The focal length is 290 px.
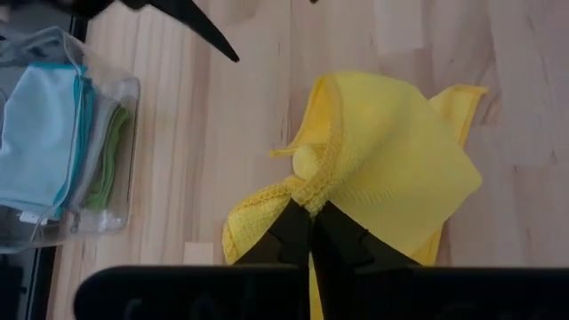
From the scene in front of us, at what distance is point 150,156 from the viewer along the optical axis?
38.5cm

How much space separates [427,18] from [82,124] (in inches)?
16.06

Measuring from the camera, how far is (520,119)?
8.94 inches

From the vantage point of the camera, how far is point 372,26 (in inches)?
11.41

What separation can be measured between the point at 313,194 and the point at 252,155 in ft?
0.752

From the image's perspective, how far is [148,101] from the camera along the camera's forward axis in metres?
0.405

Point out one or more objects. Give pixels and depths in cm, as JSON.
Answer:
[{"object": "green towel", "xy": [112, 160], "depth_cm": 40.0}, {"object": "yellow towel", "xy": [313, 192], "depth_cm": 9.8}]

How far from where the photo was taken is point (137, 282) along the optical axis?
0.111 feet

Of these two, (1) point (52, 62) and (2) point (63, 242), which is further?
(2) point (63, 242)

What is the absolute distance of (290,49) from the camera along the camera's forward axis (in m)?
0.325

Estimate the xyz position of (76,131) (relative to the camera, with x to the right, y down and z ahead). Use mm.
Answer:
(-261, -40, 353)

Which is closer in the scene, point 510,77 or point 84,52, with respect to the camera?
point 510,77

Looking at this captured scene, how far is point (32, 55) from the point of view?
1.213 ft

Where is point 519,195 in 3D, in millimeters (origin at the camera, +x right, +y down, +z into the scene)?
(180, 24, 219)

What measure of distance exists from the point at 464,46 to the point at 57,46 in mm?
457

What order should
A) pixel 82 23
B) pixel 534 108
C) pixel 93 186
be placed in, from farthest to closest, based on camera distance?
pixel 82 23 → pixel 93 186 → pixel 534 108

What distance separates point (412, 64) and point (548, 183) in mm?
145

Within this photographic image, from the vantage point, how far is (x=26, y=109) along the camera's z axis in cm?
35.6
